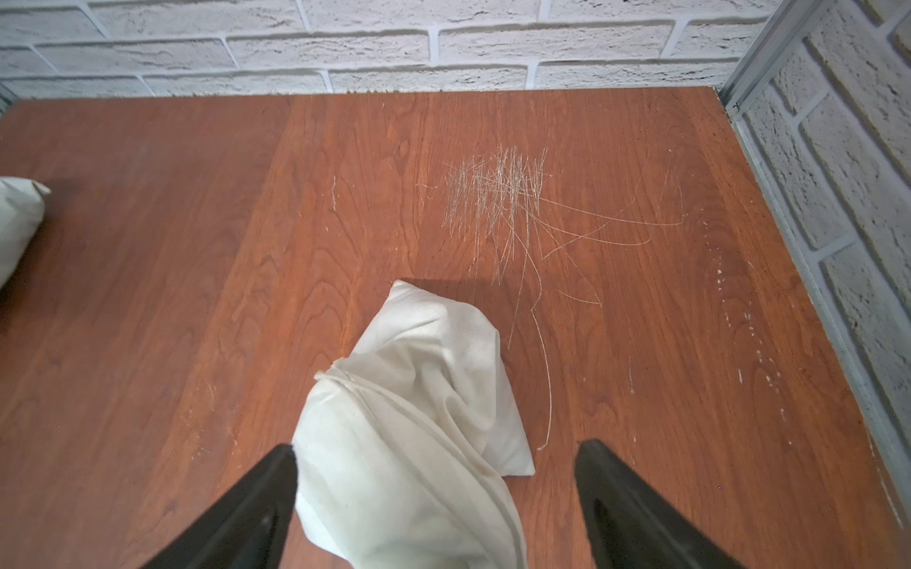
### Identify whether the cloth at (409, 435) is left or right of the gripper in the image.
Left, that's it.

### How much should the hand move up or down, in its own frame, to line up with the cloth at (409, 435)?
Move 7.1cm down.

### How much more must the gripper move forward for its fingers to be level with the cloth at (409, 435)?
6.6cm ahead.

